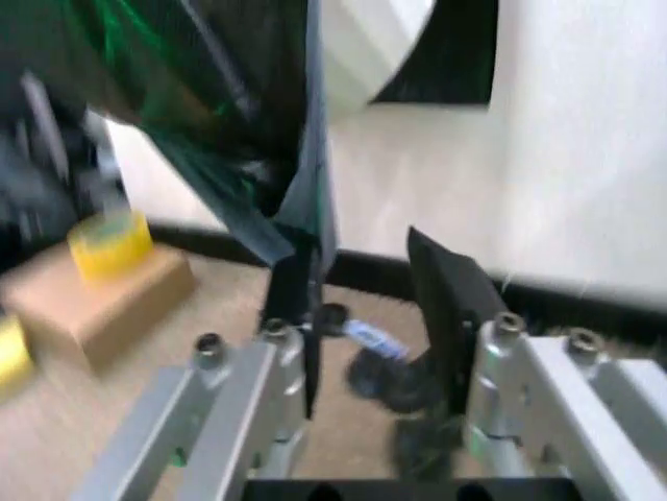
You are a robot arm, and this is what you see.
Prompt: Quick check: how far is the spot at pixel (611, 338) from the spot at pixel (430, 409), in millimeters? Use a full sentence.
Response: The actual distance between the spot at pixel (611, 338) and the spot at pixel (430, 409) is close to 219 millimeters.

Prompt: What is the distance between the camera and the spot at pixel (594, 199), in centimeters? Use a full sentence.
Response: The spot at pixel (594, 199) lies at roughly 34.4 centimeters from the camera.

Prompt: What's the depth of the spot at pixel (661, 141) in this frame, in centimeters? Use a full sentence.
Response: From the lens, the spot at pixel (661, 141) is about 30.5 centimeters away.

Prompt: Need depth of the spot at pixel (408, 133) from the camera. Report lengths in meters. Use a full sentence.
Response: Measured from the camera, the spot at pixel (408, 133) is 0.414 meters away.

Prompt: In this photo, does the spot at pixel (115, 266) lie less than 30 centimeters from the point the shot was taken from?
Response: No.

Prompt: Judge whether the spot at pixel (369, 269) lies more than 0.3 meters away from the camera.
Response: Yes.

